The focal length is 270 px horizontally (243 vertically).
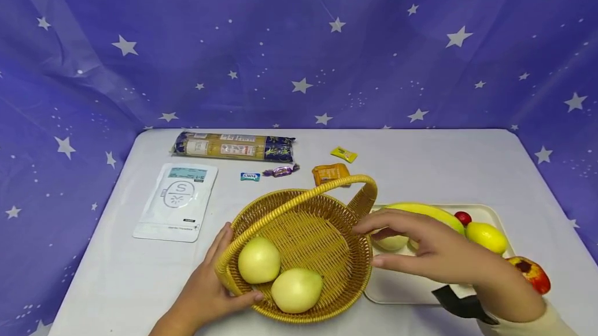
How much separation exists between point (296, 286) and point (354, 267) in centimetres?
13.9

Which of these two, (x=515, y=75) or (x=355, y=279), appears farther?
(x=515, y=75)

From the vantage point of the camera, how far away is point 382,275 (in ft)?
1.71

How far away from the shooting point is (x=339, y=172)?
0.64 m

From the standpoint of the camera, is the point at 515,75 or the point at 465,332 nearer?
the point at 465,332

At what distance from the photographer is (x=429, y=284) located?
50.0 centimetres

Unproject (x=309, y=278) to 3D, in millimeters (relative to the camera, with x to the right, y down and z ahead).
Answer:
(18, 201, 431)

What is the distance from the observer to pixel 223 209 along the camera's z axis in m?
0.58

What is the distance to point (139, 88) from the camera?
1.961 ft

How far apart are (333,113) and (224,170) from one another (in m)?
0.32

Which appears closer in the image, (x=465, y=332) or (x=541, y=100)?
(x=465, y=332)

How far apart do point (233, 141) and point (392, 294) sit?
501 millimetres

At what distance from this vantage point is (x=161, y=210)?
0.56 meters

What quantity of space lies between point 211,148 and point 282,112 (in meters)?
0.20

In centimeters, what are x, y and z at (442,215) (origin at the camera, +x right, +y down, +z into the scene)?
(28.6, 10.6, 54.1)

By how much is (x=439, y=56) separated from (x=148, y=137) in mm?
713

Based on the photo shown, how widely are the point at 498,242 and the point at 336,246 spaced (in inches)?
11.48

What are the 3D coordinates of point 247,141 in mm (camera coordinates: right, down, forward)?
(-127, -72, 671)

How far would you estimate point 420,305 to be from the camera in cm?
47.2

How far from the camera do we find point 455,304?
351 millimetres

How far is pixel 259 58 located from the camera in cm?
56.8
